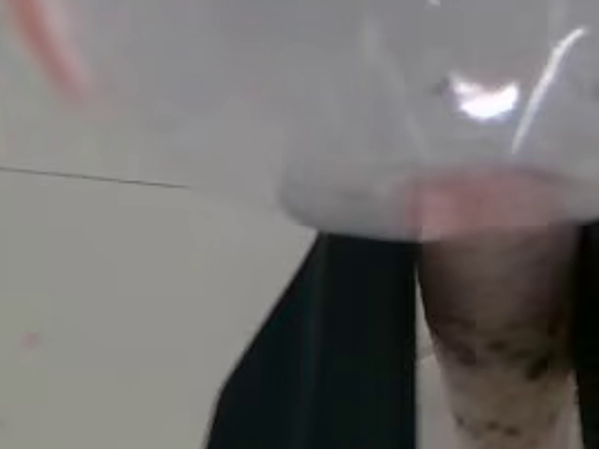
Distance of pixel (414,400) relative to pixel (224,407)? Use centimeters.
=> Around 1.4 centimeters, point to point.
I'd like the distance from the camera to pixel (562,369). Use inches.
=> It's about 3.3 inches away.
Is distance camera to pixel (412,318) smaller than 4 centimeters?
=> nope
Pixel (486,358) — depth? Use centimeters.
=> It's roughly 8.2 centimeters from the lens.
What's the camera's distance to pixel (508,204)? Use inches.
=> Depth: 2.8 inches.
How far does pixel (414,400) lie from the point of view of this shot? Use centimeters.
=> That's 6.5 centimeters.
